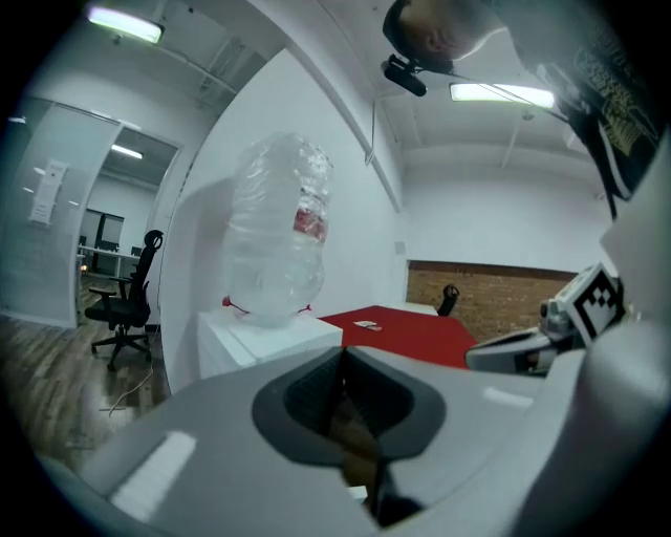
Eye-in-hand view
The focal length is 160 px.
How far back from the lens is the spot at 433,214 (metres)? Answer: 1.885m
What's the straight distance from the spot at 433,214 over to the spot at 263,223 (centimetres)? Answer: 224.8cm
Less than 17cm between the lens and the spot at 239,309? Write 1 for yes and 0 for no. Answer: 0
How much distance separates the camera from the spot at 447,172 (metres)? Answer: 1.792m
